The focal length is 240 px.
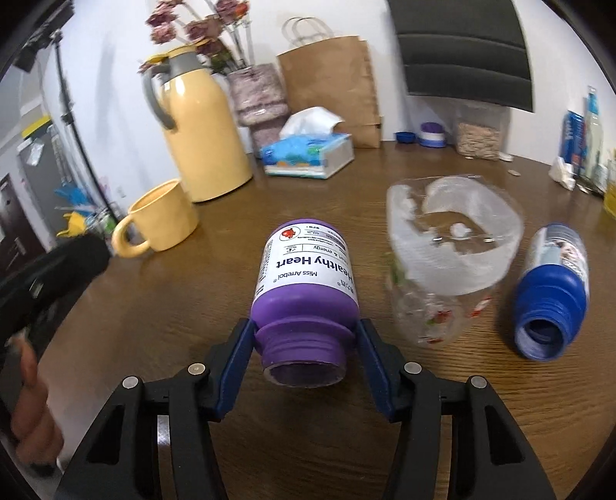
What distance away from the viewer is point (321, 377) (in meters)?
0.114

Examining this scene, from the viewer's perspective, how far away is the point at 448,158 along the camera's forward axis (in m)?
0.359

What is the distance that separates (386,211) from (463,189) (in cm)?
15.2

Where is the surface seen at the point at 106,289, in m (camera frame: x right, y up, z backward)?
(-0.313, -0.047, -0.276)

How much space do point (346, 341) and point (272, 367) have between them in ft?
0.118

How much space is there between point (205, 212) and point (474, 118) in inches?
20.78

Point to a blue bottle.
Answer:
(551, 296)

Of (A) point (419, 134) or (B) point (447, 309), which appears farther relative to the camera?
(A) point (419, 134)

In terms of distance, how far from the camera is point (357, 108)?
0.412 meters

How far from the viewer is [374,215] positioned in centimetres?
25.9

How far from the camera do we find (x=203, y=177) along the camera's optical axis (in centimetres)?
37.4

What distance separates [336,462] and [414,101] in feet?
1.995

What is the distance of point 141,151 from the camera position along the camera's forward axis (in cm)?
84.0

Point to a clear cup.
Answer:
[451, 262]

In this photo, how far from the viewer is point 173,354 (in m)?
0.170

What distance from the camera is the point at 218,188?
39.4 cm

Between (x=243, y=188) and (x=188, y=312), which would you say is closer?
(x=188, y=312)

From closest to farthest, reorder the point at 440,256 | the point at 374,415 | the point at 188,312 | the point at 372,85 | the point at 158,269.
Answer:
1. the point at 440,256
2. the point at 374,415
3. the point at 188,312
4. the point at 158,269
5. the point at 372,85

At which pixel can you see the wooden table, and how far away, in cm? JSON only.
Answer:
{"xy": [193, 308], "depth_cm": 20.8}

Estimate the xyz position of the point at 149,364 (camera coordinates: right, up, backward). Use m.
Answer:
(-0.139, -0.094, -0.164)
